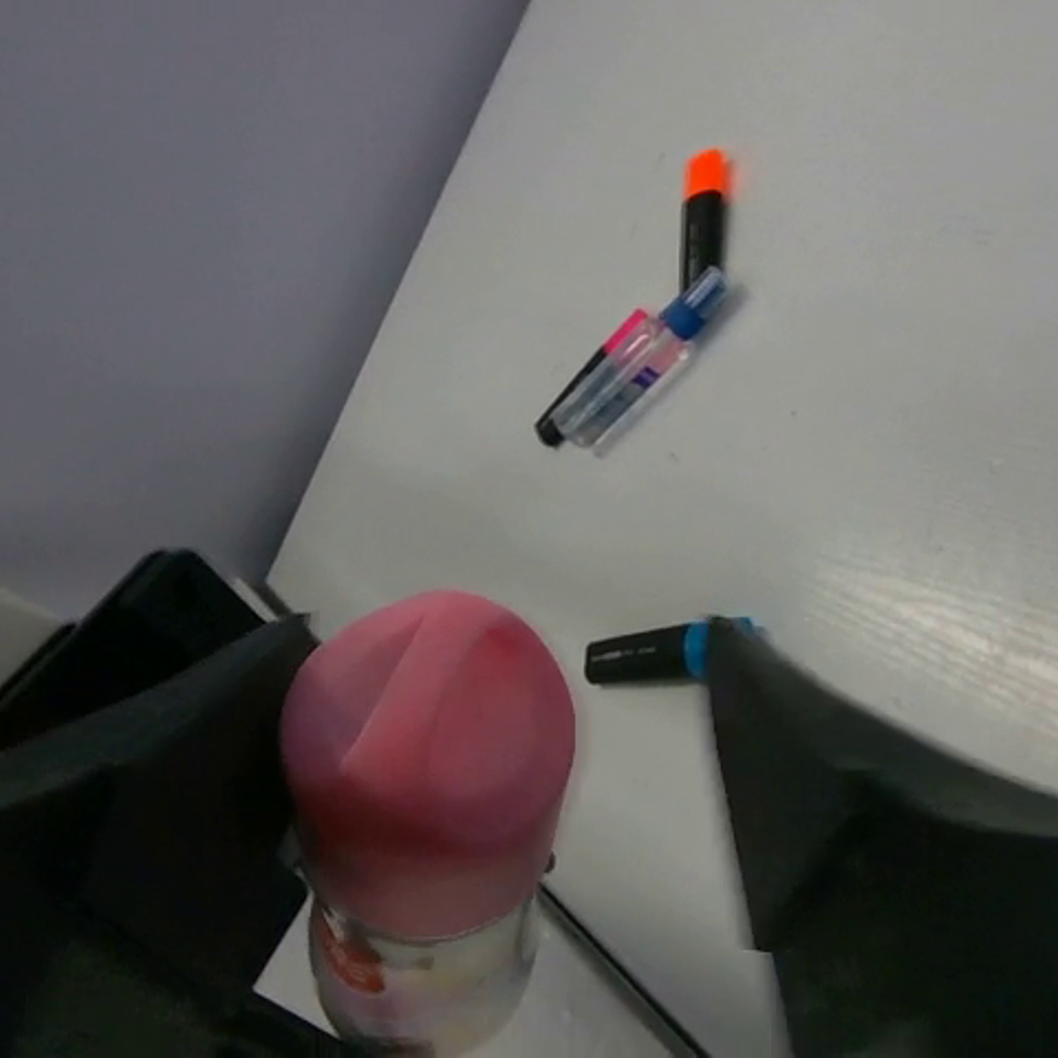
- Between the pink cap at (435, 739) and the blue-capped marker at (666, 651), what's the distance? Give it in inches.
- 12.8 inches
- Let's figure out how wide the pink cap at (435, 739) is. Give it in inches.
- 1.6 inches
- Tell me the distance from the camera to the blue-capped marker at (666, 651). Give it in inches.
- 17.0 inches
